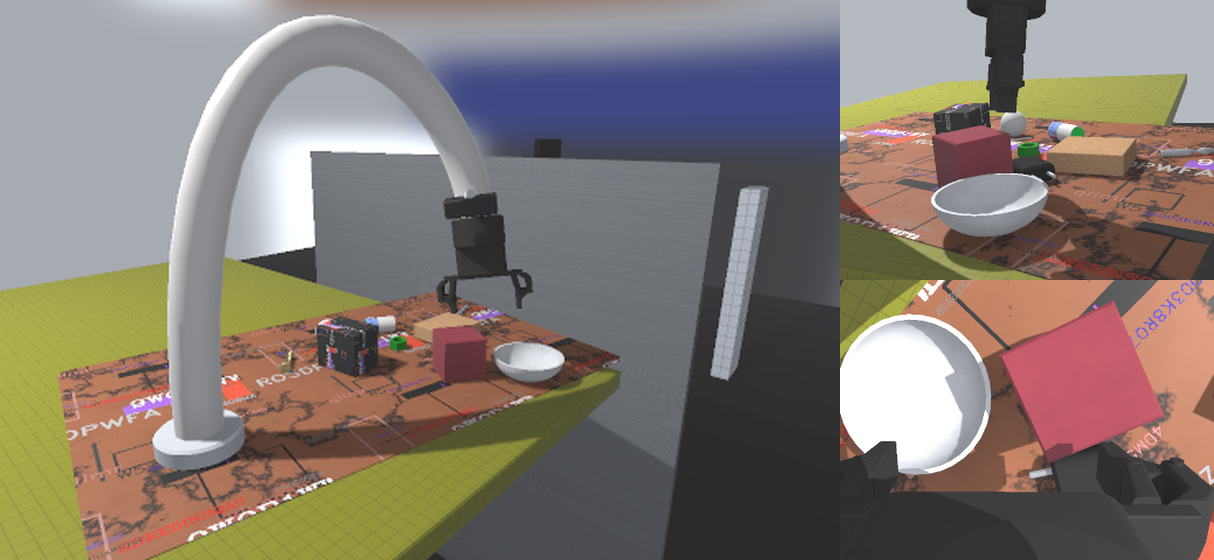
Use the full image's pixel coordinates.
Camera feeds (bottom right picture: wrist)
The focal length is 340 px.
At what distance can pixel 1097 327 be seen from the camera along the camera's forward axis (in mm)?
156

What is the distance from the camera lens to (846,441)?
0.237 meters

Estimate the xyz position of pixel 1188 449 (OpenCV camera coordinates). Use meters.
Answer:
(0.101, 0.018, 0.222)

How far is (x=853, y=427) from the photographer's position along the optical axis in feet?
0.676

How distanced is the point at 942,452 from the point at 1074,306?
126 millimetres

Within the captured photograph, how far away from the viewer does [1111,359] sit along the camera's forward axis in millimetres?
158

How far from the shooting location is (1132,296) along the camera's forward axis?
0.684 ft

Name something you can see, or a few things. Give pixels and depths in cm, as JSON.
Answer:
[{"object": "bowl", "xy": [915, 392], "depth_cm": 22.4}, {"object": "cube", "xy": [1081, 383], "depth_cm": 16.1}]

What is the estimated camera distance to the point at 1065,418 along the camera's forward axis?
0.540 ft

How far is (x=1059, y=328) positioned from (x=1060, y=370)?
0.019 meters

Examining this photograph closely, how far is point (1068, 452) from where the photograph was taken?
16.7cm

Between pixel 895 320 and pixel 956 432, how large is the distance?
79 millimetres

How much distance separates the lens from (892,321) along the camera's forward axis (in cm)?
19.1

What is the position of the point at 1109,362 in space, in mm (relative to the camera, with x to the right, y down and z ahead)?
(38, -27, 159)
